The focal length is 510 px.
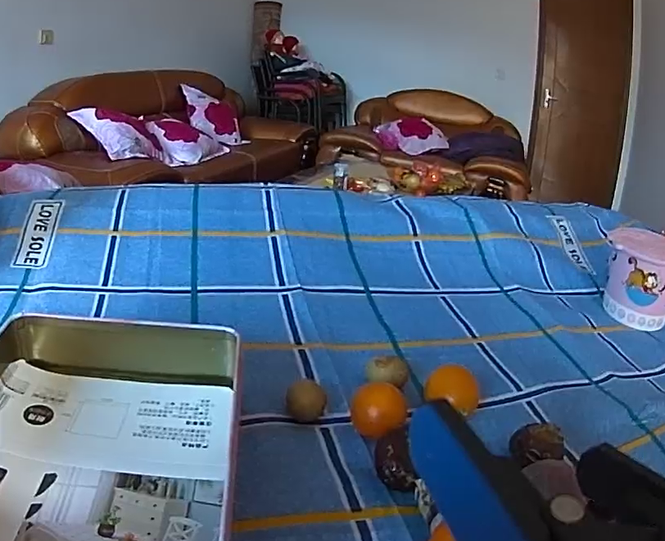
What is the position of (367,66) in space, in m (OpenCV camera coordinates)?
(0.375, -1.761, 4.161)

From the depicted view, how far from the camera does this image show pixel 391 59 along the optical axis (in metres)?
4.090

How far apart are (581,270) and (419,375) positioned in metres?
0.328

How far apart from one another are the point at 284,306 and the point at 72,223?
0.746 feet

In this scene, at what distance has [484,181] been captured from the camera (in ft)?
10.421

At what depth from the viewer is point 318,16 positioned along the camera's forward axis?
414.2cm

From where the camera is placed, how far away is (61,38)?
2326mm

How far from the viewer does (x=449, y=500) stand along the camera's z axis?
0.096 m

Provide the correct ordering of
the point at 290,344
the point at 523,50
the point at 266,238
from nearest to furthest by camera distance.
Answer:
the point at 290,344
the point at 266,238
the point at 523,50

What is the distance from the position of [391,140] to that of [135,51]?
1861 millimetres

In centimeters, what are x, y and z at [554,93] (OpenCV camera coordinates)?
(198.2, -144.2, 382.6)

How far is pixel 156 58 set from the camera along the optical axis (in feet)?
10.255

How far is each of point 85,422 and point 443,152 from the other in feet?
11.290

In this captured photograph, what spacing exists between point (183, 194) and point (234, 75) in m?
3.979

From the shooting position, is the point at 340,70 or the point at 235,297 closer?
the point at 235,297

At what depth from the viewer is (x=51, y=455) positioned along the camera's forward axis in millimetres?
226

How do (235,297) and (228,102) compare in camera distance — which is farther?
(228,102)

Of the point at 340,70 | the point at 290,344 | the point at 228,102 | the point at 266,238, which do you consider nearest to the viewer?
the point at 290,344

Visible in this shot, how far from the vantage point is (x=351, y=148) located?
11.455 feet

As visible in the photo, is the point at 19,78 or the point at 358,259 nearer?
the point at 358,259

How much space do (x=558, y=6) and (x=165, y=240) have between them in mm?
4359

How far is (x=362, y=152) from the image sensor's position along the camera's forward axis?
3449 millimetres

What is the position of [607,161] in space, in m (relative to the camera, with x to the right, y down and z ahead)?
(2.483, -0.896, 3.872)
